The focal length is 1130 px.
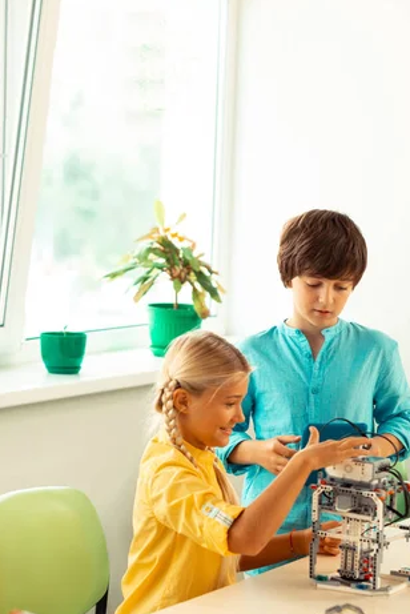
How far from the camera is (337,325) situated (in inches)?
106

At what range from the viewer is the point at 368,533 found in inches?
88.2

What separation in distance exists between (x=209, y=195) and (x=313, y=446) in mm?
2401

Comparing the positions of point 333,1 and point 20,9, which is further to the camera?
point 333,1

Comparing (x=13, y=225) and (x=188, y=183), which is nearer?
(x=13, y=225)

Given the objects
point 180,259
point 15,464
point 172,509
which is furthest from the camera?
point 180,259

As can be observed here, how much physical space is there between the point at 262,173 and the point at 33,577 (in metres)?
2.17

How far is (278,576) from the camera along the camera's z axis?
7.72 feet

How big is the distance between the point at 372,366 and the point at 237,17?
210 centimetres

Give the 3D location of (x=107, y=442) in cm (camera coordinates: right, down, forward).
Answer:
(-31, 43, 356)

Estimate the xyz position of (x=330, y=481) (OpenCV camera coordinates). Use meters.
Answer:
(0.25, 0.35, 2.28)

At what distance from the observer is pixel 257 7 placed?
431cm

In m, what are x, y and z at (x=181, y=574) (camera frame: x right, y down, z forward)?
(-0.05, 0.54, 2.26)

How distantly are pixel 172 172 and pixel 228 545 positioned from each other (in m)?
2.37

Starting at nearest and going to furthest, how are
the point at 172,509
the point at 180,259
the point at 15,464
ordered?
the point at 172,509
the point at 15,464
the point at 180,259

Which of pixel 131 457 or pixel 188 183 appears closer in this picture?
pixel 131 457

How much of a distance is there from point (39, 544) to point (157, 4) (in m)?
2.19

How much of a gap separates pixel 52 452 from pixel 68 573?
28.7 inches

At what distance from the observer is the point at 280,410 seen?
2.63 meters

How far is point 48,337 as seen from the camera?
11.4 ft

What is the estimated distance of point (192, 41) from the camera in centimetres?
427

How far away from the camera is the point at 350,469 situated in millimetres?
2229

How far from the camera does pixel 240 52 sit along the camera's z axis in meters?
4.38
